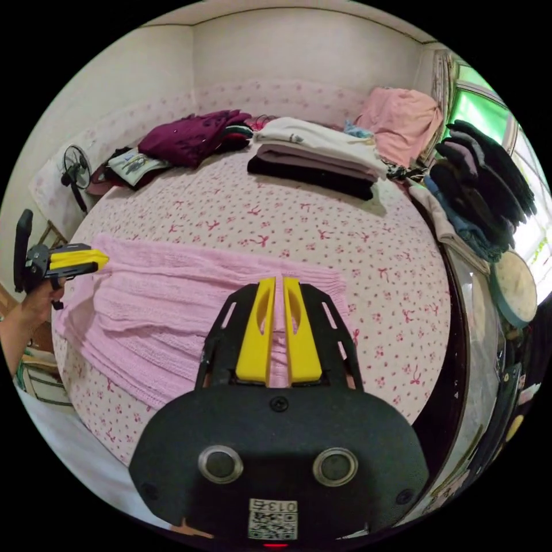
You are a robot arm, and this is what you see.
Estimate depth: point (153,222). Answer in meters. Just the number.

0.332

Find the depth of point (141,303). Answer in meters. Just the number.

0.221

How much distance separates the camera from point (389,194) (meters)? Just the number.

0.466

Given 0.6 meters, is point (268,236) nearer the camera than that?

yes

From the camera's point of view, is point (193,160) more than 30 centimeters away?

yes

